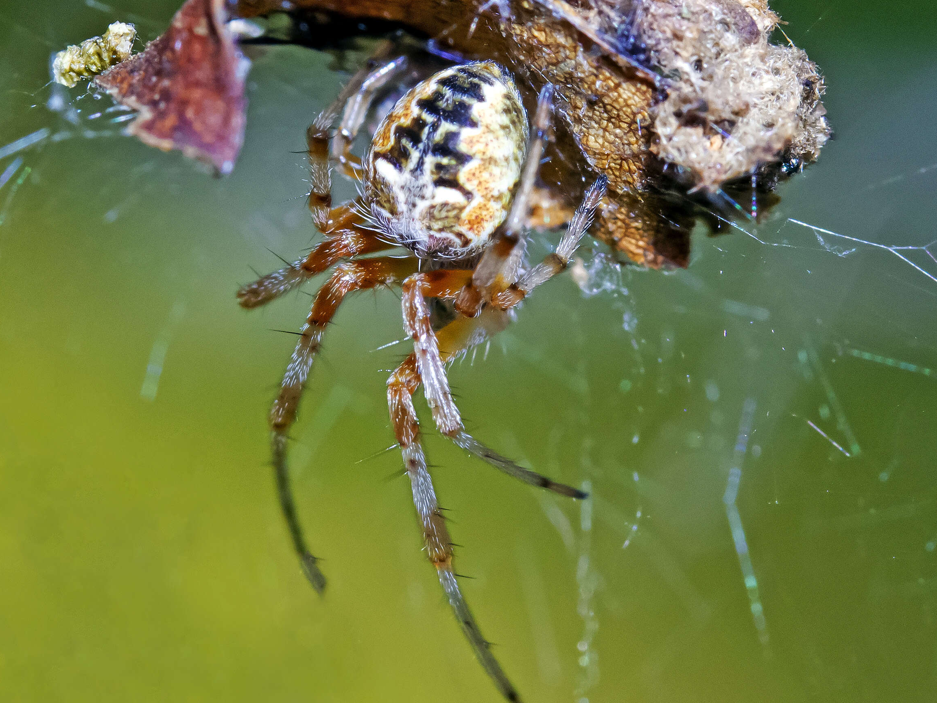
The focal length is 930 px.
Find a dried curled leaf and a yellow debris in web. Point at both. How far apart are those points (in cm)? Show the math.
Dried curled leaf: at (527, 20), depth ≈ 2.3 cm
Yellow debris in web: at (93, 55), depth ≈ 2.5 cm
Gap in the image plane ≈ 1.2 cm
Depth gap = 2.5 - 2.3 = 0.2 cm
Distance = √(gap in the image plane² + depth gap²) = √(1.2² + 0.2²) = 1.2 cm
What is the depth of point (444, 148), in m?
0.028
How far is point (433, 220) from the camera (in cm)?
3.0
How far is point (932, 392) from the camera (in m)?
0.036
